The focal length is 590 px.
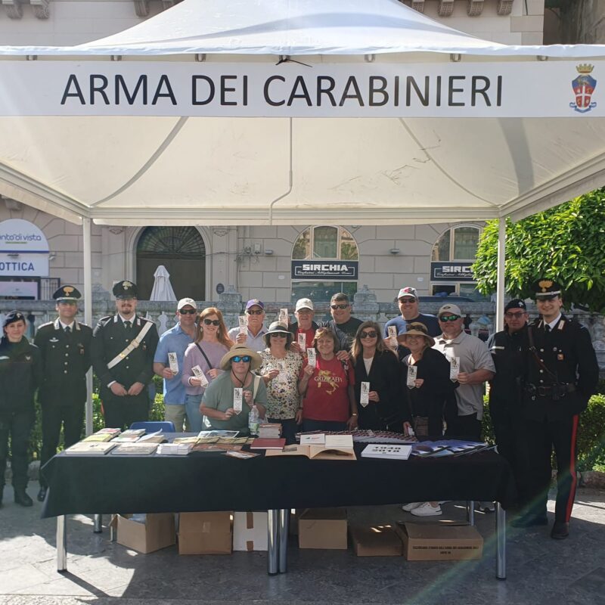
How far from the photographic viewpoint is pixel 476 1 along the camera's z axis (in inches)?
686

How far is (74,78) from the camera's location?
3.33 meters

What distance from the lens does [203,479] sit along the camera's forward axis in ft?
13.2

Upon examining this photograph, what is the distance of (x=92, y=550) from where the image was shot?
4.70m

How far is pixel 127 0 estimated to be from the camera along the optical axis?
707 inches

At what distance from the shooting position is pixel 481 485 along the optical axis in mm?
4055

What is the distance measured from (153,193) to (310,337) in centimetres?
227

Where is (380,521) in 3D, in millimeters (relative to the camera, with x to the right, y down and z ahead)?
(698, 1972, 5305)

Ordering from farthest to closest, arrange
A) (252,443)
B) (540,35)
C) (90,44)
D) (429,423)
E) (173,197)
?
(540,35) → (173,197) → (429,423) → (252,443) → (90,44)

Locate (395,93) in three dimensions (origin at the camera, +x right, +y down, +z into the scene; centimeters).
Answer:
(53, -120, 338)

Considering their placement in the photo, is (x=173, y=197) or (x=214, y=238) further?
(x=214, y=238)

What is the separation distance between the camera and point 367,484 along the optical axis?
4004mm

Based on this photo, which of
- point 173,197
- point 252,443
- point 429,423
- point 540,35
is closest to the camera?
point 252,443

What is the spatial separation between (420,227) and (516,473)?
1428cm

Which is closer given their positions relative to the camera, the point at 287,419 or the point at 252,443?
the point at 252,443

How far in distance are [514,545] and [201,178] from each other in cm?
442

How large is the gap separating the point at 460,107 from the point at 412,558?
325cm

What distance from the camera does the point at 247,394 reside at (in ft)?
16.1

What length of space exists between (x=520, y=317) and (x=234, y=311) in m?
7.26

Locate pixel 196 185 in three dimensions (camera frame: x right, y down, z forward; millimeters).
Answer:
(-1105, -1215, 6125)

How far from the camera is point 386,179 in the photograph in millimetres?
6012

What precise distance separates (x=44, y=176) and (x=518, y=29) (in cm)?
1688

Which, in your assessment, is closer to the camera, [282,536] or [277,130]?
[282,536]
